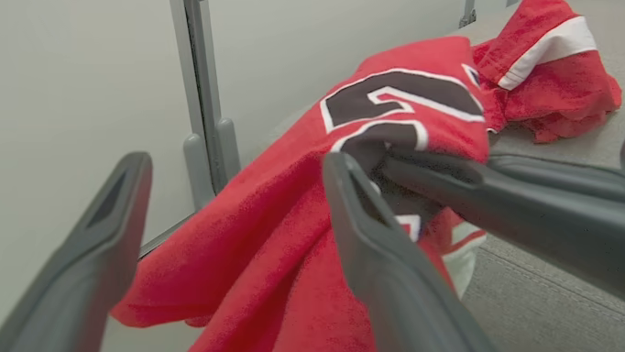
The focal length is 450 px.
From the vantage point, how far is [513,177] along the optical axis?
0.125m

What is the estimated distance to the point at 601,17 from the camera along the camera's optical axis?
0.819 metres

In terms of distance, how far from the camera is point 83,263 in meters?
0.070

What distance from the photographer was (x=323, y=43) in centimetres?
100.0

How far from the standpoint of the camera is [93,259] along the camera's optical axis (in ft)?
0.235

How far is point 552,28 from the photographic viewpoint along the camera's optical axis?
436 mm

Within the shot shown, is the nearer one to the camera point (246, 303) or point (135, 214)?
point (135, 214)

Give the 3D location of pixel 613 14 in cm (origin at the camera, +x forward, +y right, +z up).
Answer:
(83.5, 53.6, 29.0)

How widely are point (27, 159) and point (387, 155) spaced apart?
0.605 m

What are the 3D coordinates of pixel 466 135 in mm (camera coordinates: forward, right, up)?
(133, 43, 12)

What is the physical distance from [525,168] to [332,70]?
0.963 m

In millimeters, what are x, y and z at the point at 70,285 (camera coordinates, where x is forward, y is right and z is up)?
(66, -37, -17)

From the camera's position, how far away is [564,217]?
0.115 m

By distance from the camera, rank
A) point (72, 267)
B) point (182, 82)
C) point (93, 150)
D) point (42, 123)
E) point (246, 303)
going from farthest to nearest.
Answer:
1. point (182, 82)
2. point (93, 150)
3. point (42, 123)
4. point (246, 303)
5. point (72, 267)

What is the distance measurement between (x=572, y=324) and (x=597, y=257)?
290 mm

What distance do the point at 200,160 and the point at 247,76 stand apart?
0.189 meters

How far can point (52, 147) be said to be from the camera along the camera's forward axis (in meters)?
0.594

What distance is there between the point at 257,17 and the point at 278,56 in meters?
0.102

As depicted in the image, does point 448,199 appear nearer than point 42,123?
Yes

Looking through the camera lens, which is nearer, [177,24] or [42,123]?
[42,123]

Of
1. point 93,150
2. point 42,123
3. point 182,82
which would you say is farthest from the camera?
point 182,82

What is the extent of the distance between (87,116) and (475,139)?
62.2 centimetres

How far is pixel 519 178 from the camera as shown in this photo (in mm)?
125
